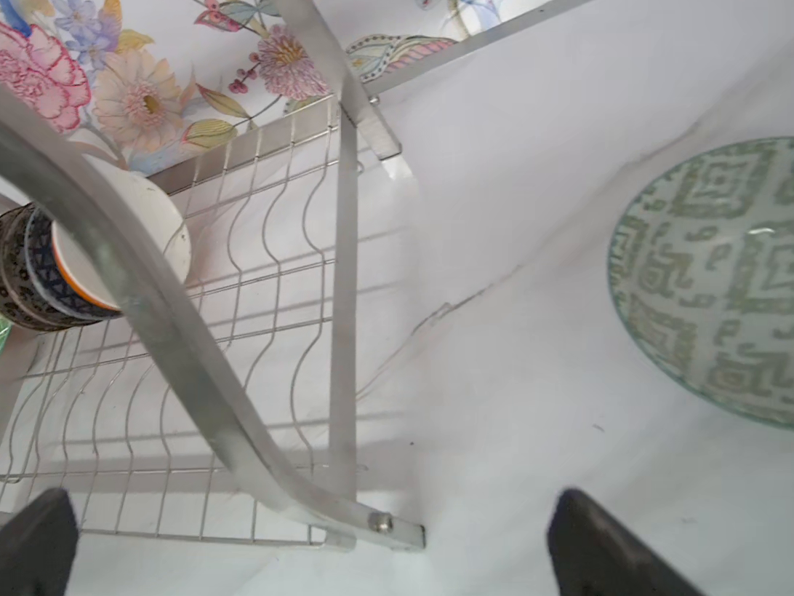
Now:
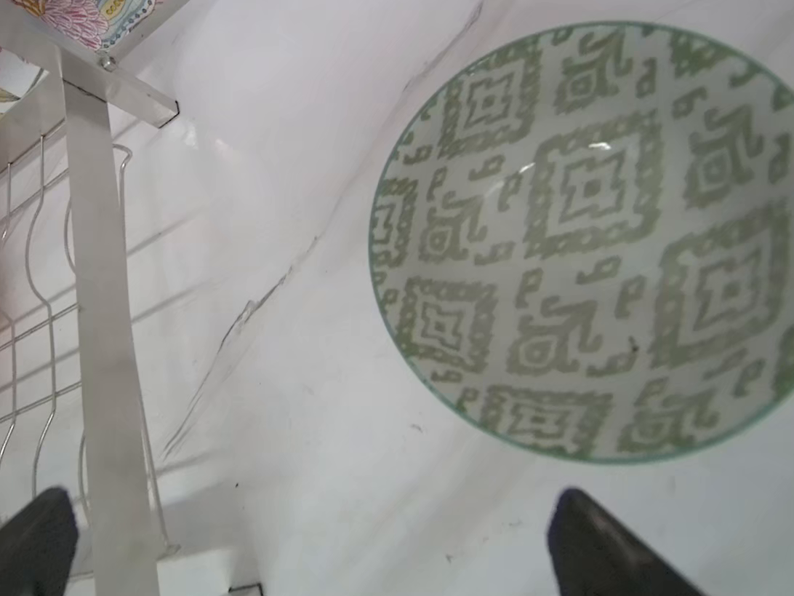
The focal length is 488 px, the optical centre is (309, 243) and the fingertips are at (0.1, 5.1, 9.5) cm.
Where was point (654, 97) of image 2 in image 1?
out of view
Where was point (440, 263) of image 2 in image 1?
[651, 294]
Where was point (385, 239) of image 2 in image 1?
[620, 257]
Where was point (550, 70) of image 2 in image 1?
[780, 167]
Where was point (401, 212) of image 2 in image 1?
[633, 243]
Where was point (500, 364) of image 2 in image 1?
[701, 378]
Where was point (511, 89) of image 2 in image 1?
[741, 175]
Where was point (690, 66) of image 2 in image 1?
out of view
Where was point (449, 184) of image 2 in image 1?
[669, 237]
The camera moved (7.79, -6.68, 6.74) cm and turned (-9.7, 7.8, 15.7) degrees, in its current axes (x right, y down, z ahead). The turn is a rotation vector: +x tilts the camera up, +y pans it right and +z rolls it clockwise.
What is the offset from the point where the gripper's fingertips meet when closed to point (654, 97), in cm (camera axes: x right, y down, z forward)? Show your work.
Match in image 1: out of view, so can't triangulate
Depth ≈ 15.3 cm
Right of the camera ≈ 10.9 cm
Down from the camera ≈ -4.3 cm
From the fingertips = (right, down, depth) − fingertips = (10.9, -4.3, 15.3) − (0.1, 5.1, 9.5) = (10.8, -9.4, 5.8) cm
Between the fingers? no
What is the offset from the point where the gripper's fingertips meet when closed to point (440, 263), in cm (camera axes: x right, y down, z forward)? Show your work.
Match in image 1: (651, 294)
Lens distortion: small
Without the rotation = (651, 294) rotated by (9.7, -7.8, -15.7) degrees = (554, 132)
Disparity in y = 132 − 263 = -131 px
Pixels from centre = 132 − 243 = -111 px
Depth = (focal length × move down − pixels from centre × move ahead) ÷ disparity = (488 × (-6.68) − (-111) × 6.74) ÷ (-131) = (-3259.84 − (-748.14)) ÷ (-131) = -2511.7 ÷ (-131) = 19.2 cm
Right of the camera = (x − centre x) × depth ÷ focal length = (440 − 309) × 19.2 ÷ 488 = 5.2 cm
Down from the camera = (y − centre y) × depth ÷ focal length = (263 − 243) × 19.2 ÷ 488 = 0.8 cm
From the fingertips = (right, down, depth) − fingertips = (5.2, 0.8, 19.2) − (0.1, 5.1, 9.5) = (5.1, -4.3, 9.7) cm
Between the fingers? no
